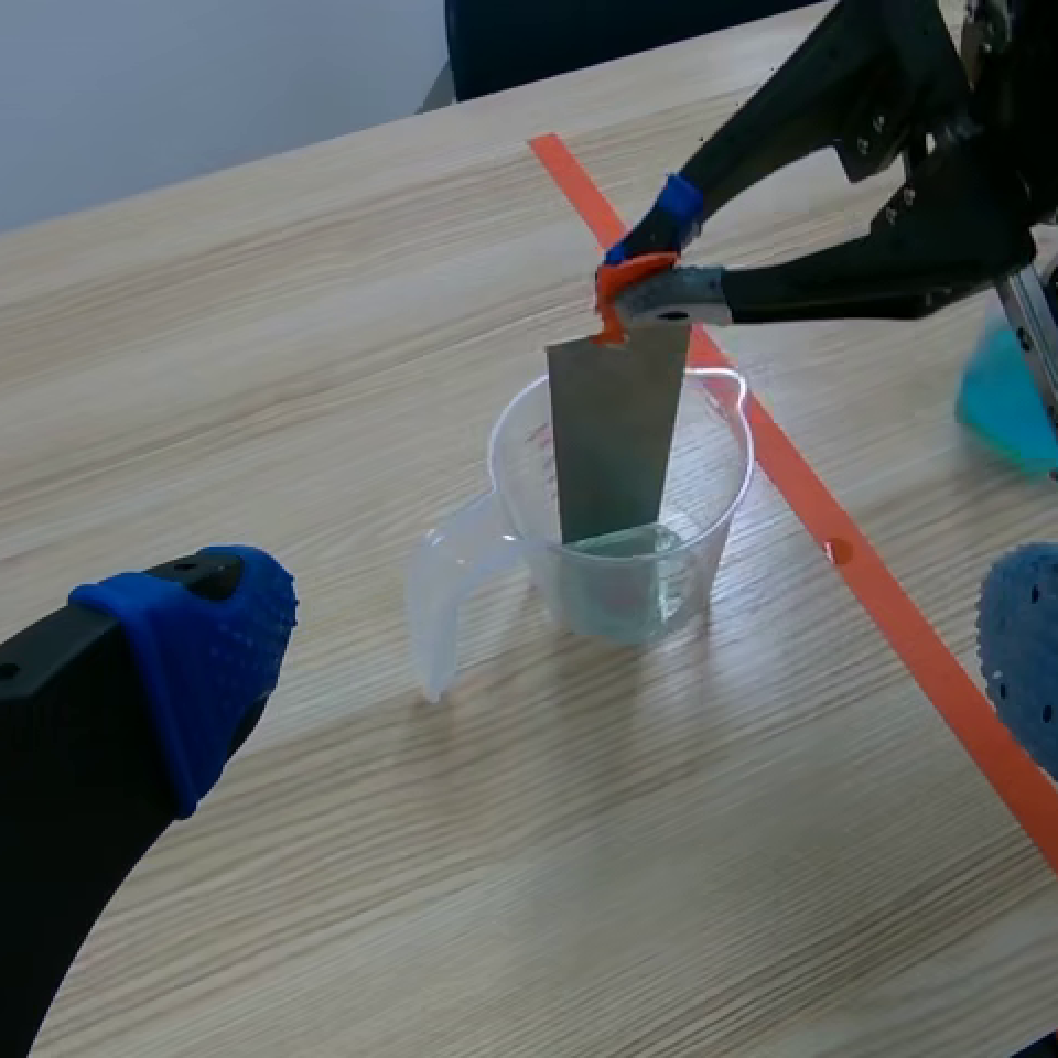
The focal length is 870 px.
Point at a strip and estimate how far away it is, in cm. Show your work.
Position in the image: (620, 430)
Opposite edges: (555, 438), (673, 429)
Size in pixels = sqrt((673 - 555)**2 + (438 - 429)**2) = 118 px
Actual size ~ 4.0 cm
Distance = focal length * actual size / size in pixels = 870 * 4.0 / 118 = 29.5 cm
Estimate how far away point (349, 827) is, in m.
0.324
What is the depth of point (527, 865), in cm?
31.4
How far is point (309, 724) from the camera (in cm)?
34.7
